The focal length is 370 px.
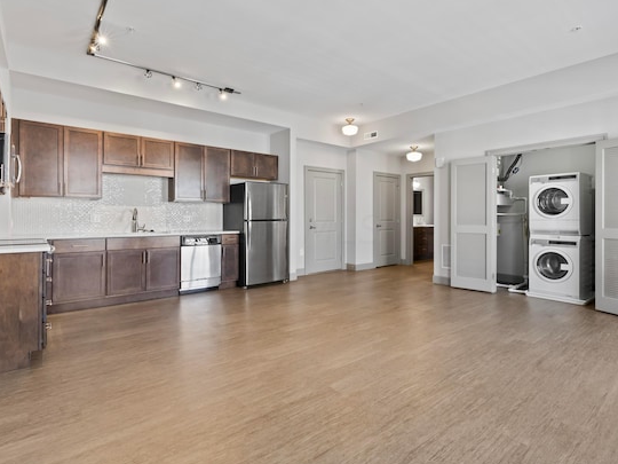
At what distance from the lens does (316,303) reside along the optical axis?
486cm

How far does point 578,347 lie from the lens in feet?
10.4

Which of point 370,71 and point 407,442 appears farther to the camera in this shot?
point 370,71

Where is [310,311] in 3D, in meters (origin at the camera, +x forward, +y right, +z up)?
(4.43, 0.02, -0.95)

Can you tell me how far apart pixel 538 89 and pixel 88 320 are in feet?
20.4

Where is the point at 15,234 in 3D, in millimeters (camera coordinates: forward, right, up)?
(4496, -3615, -28)

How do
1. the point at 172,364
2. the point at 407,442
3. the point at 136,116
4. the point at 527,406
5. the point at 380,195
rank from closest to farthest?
the point at 407,442 < the point at 527,406 < the point at 172,364 < the point at 136,116 < the point at 380,195

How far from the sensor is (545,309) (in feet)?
14.7

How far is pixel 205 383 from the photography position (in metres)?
2.49

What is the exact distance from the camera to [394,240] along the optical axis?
28.8ft

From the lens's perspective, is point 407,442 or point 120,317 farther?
point 120,317

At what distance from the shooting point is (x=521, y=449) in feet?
5.82

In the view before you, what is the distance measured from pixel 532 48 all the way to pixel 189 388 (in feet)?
15.7

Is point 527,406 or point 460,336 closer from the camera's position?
point 527,406

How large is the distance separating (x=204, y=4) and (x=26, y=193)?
10.1 feet

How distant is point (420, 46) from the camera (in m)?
4.02

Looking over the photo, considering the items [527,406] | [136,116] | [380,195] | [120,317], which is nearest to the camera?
[527,406]

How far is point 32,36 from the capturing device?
372 cm

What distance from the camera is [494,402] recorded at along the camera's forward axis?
222 cm

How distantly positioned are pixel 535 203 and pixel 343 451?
15.7ft

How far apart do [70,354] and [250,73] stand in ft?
12.1

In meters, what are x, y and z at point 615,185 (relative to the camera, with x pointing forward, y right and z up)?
(4.22, 3.52, 0.54)

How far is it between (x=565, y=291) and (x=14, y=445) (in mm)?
5806
